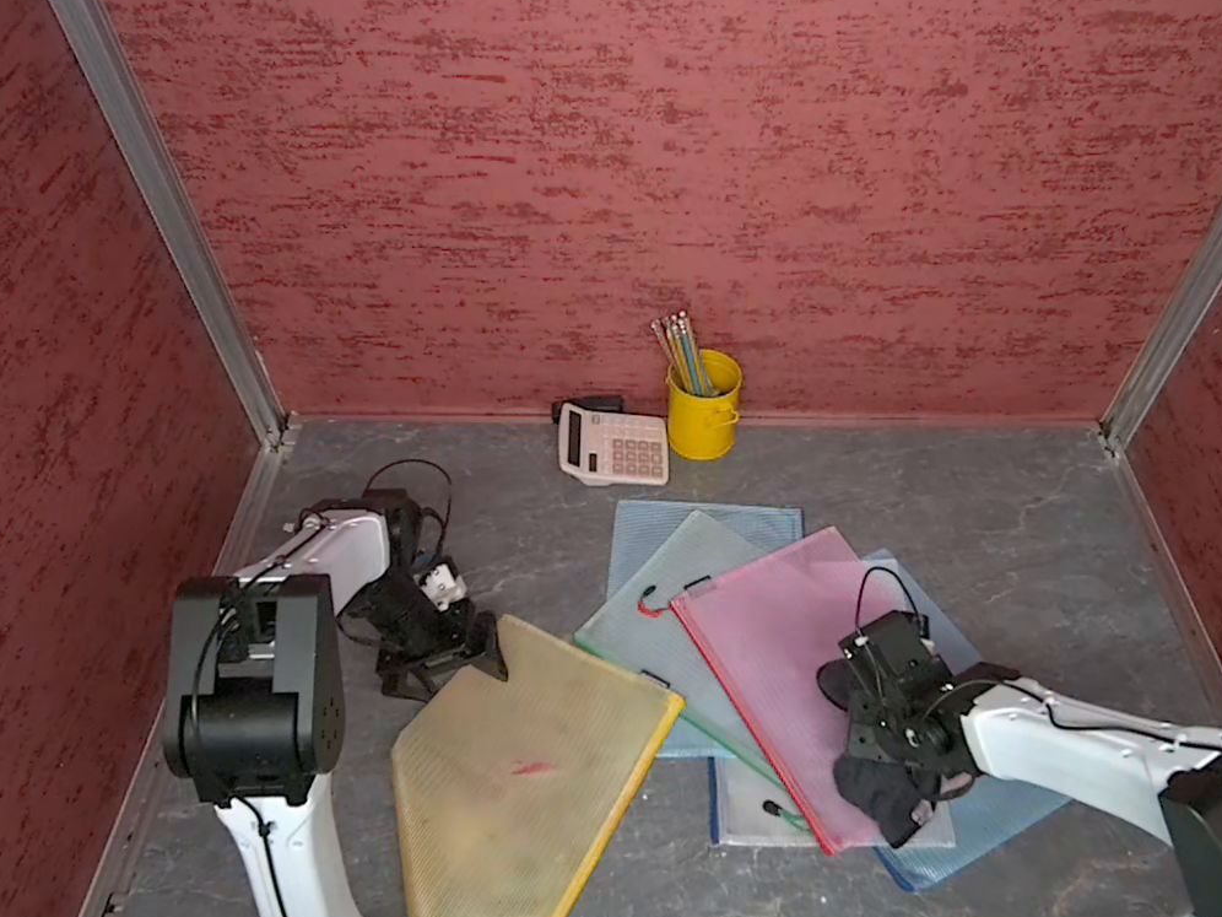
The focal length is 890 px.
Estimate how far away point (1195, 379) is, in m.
1.106
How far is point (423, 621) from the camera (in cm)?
85.7
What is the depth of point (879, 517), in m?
1.138
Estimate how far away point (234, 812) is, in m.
0.561
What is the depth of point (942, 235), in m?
1.027
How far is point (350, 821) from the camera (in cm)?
88.3
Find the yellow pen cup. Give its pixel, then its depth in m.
(701, 430), 1.159 m
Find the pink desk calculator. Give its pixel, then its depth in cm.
(604, 442), 117.7 cm
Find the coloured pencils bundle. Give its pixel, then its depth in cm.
(675, 332), 109.7 cm
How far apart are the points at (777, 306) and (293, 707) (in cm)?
77.0
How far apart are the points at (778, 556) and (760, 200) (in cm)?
41.3
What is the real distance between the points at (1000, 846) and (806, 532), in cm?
41.3
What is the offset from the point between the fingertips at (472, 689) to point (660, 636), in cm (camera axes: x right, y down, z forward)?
20.3, -4.9, 5.7
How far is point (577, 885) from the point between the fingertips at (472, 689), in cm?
23.6
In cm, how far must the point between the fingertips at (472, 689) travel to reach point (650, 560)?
26.3
